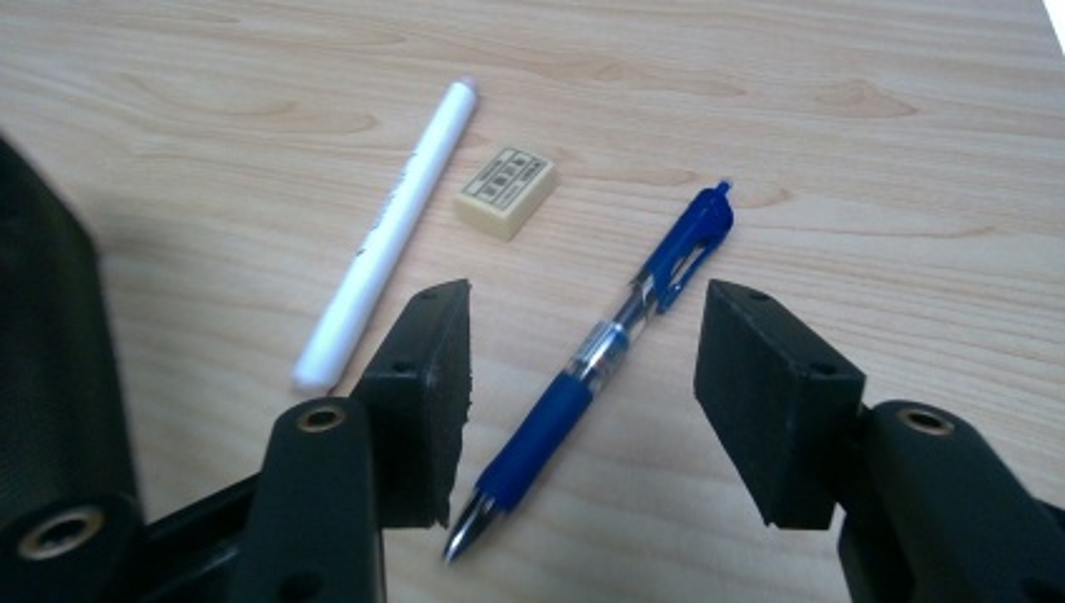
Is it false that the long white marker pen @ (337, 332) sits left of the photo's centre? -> no
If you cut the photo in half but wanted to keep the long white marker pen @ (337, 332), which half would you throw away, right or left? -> right
